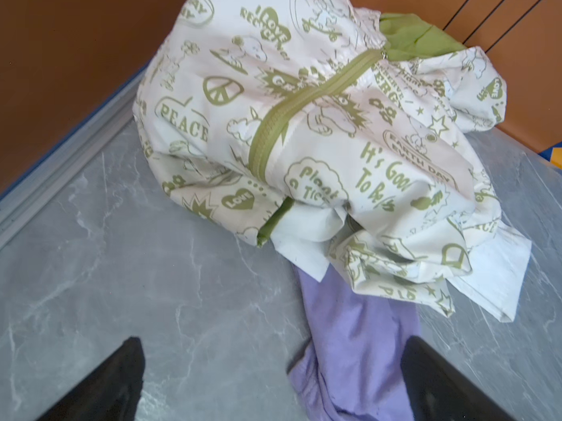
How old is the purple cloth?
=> Can't tell from a photo
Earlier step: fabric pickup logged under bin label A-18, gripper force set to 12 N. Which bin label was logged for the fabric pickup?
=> A-18
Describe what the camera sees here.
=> A crumpled white fabric item with a green print lies on a grey marbled surface next to a purple cloth, with orange-brown panels behind and two dark gripper fingers at the bottom edge.
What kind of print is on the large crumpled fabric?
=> Green doodles and words on white
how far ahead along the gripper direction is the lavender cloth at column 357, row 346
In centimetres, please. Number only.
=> 10.2
